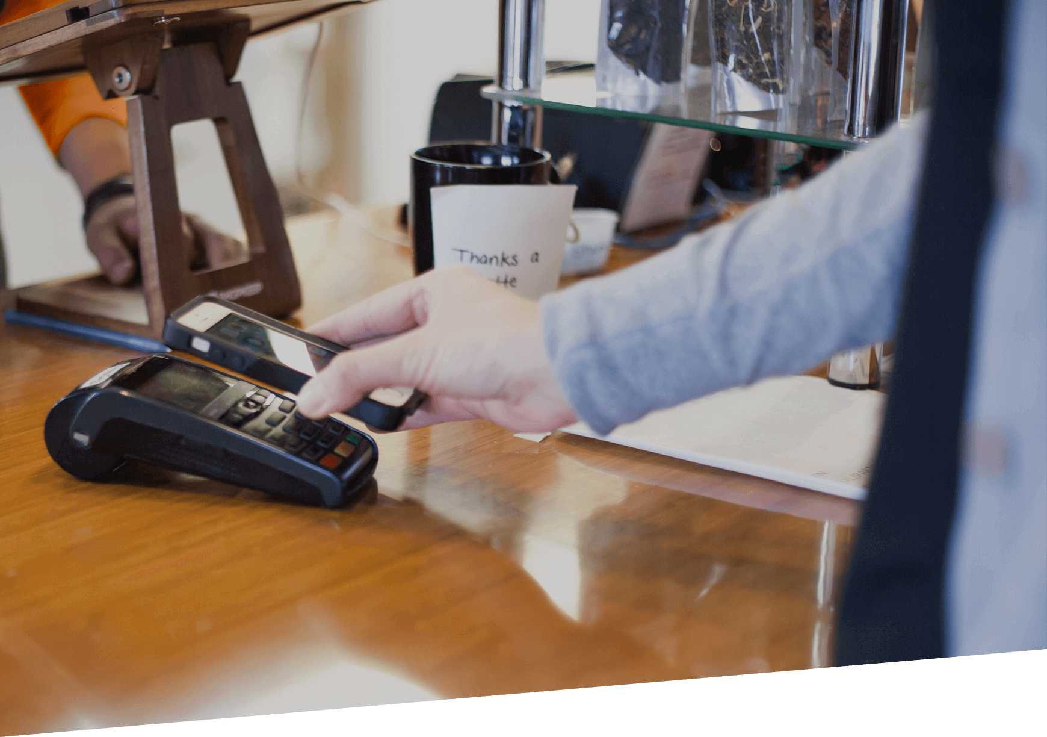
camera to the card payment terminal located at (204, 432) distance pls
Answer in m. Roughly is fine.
Relative to the camera, the card payment terminal located at (204, 432) sits at a depth of 0.75 m.
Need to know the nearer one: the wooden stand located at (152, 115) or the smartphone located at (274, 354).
Comparing the wooden stand located at (152, 115) and the smartphone located at (274, 354), the smaller distance from the camera belongs to the smartphone.
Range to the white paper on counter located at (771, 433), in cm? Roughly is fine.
The depth of the white paper on counter located at (771, 433) is 86 cm.
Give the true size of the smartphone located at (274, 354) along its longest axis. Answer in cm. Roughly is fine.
End to end, the smartphone located at (274, 354) spans about 14 cm.
